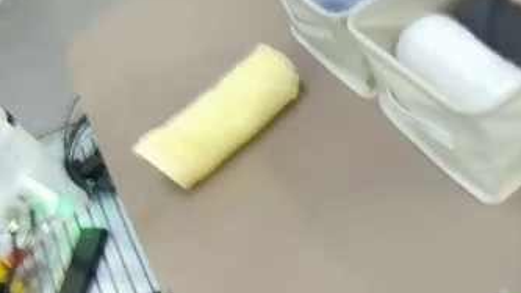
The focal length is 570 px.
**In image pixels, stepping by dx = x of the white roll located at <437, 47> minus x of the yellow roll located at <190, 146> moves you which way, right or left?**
Right.

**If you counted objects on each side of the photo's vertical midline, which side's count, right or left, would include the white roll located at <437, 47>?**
Right.

